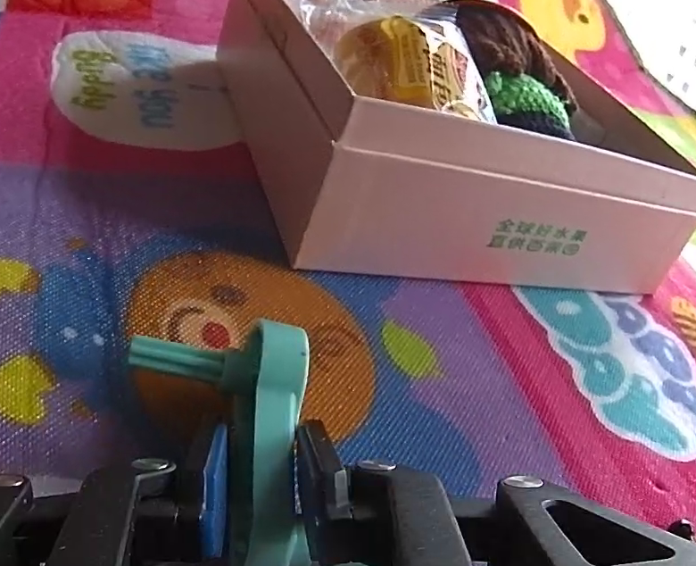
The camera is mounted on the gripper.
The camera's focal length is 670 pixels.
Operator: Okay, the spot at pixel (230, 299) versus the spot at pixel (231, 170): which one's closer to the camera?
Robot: The spot at pixel (230, 299) sits closer.
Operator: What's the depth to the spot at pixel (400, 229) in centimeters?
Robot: I'd say 24.2cm.
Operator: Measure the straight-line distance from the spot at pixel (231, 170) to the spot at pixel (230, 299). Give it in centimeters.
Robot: I'd say 8.4cm.
